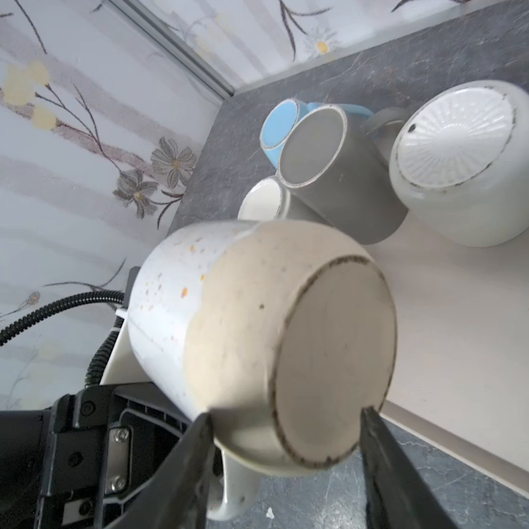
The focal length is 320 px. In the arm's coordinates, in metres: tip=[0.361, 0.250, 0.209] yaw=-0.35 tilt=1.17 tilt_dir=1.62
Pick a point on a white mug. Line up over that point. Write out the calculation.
White mug: at (472, 143)
Spot straight below the gripper: (282, 429)
Error right in the image: about 0.068 m
Error up in the image: about 0.148 m
Image right, in the arm's axes = (cos(yaw), sin(yaw)) = (cos(-0.35), sin(-0.35)) = (0.939, -0.343)
Image up, in the arm's axes = (-sin(yaw), cos(yaw)) = (0.343, 0.939)
Move = error right * image right + error up * image up = 0.068 * (0.939, -0.343) + 0.148 * (0.343, 0.939) = (0.115, 0.116) m
Goal = tip + move = (0.361, 0.250) + (0.115, 0.116) = (0.476, 0.366) m
Length of the move = sqrt(0.115^2 + 0.116^2) = 0.163 m
Lined up before the move (within 0.02 m)? 0.163 >= 0.02, so no
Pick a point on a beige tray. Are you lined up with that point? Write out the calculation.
Beige tray: at (528, 320)
Spot straight below the gripper: (282, 429)
Error right in the image: about 0.056 m
Error up in the image: about 0.067 m
Image right, in the arm's axes = (cos(yaw), sin(yaw)) = (cos(-0.35), sin(-0.35)) = (0.939, -0.343)
Image up, in the arm's axes = (-sin(yaw), cos(yaw)) = (0.343, 0.939)
Move = error right * image right + error up * image up = 0.056 * (0.939, -0.343) + 0.067 * (0.343, 0.939) = (0.076, 0.044) m
Goal = tip + move = (0.361, 0.250) + (0.076, 0.044) = (0.437, 0.294) m
Length of the move = sqrt(0.076^2 + 0.044^2) = 0.088 m
Lined up (within 0.02 m)? 0.088 >= 0.02, so no
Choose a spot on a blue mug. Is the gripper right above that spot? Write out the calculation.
Blue mug: at (292, 108)
Spot straight below the gripper: (282, 429)
Error right in the image: about -0.059 m (measured in the arm's xy plane; from this camera angle, the point appears right of the landing spot)
Error up in the image: about 0.275 m
Image right, in the arm's axes = (cos(yaw), sin(yaw)) = (cos(-0.35), sin(-0.35)) = (0.939, -0.343)
Image up, in the arm's axes = (-sin(yaw), cos(yaw)) = (0.343, 0.939)
Move = error right * image right + error up * image up = -0.059 * (0.939, -0.343) + 0.275 * (0.343, 0.939) = (0.039, 0.278) m
Goal = tip + move = (0.361, 0.250) + (0.039, 0.278) = (0.400, 0.528) m
Length of the move = sqrt(0.039^2 + 0.278^2) = 0.281 m
Lined up (within 0.02 m)? 0.281 >= 0.02, so no
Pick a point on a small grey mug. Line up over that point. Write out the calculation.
Small grey mug: at (333, 165)
Spot straight below the gripper: (282, 429)
Error right in the image: about -0.017 m (measured in the arm's xy plane; from this camera angle, the point appears right of the landing spot)
Error up in the image: about 0.170 m
Image right, in the arm's axes = (cos(yaw), sin(yaw)) = (cos(-0.35), sin(-0.35)) = (0.939, -0.343)
Image up, in the arm's axes = (-sin(yaw), cos(yaw)) = (0.343, 0.939)
Move = error right * image right + error up * image up = -0.017 * (0.939, -0.343) + 0.170 * (0.343, 0.939) = (0.042, 0.165) m
Goal = tip + move = (0.361, 0.250) + (0.042, 0.165) = (0.403, 0.415) m
Length of the move = sqrt(0.042^2 + 0.165^2) = 0.170 m
Lined up before the move (within 0.02 m)? 0.170 >= 0.02, so no
